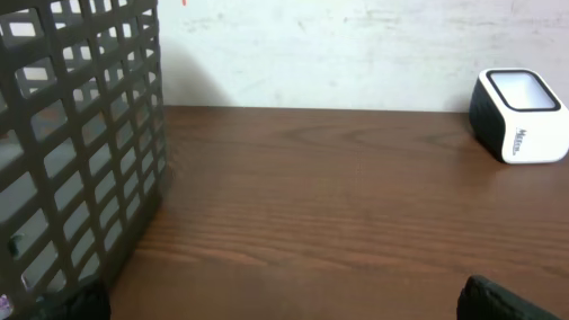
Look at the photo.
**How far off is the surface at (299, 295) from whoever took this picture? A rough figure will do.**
The depth is 30cm.

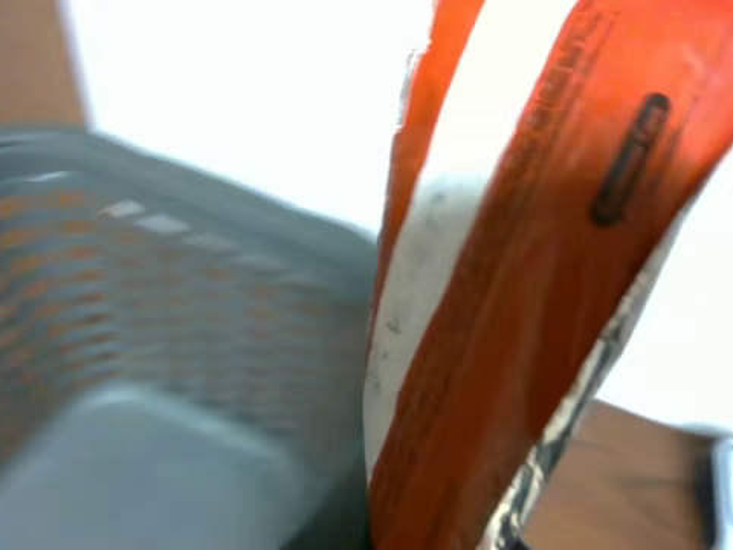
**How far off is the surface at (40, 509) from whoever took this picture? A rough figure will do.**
The depth is 40cm.

